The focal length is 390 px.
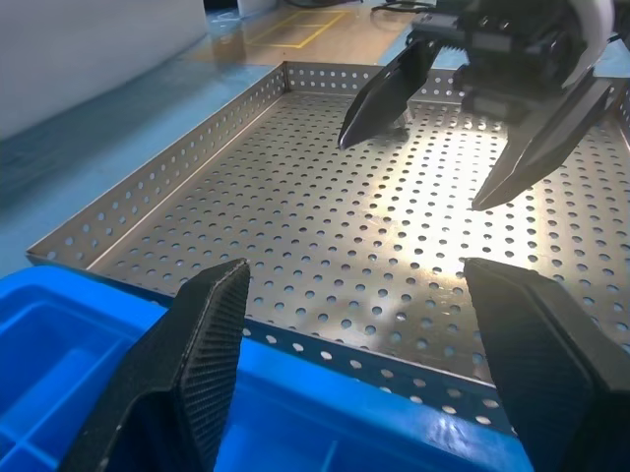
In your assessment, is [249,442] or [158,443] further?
[249,442]

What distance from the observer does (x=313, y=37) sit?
28.85 inches

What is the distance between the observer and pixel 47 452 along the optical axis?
159 mm

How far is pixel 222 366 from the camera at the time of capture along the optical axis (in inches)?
3.15

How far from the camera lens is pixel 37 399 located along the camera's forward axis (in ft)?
0.599

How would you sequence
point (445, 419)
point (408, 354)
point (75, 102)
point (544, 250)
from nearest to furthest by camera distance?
point (445, 419) → point (408, 354) → point (544, 250) → point (75, 102)

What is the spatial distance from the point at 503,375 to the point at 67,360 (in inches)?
8.04

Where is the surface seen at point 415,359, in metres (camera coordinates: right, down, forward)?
(0.057, 0.063, 0.207)

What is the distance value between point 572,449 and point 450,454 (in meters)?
0.061

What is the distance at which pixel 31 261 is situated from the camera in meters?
0.254

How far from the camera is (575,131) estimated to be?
0.148 m

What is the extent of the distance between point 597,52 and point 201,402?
8.02 inches

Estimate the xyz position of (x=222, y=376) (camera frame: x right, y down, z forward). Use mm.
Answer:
(-18, 28, 80)

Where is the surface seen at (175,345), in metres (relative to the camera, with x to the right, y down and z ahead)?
(-0.023, 0.018, 0.067)

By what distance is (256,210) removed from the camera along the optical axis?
12.82 inches

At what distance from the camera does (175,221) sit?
0.324 meters

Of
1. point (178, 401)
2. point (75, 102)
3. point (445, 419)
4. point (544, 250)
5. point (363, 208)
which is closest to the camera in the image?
point (178, 401)

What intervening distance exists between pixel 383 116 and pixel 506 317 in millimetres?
145

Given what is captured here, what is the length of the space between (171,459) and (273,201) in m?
0.279

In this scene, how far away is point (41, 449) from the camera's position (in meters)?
0.156

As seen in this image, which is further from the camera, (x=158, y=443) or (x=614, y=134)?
(x=614, y=134)

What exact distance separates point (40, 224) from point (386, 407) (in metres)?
0.339

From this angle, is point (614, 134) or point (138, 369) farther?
point (614, 134)
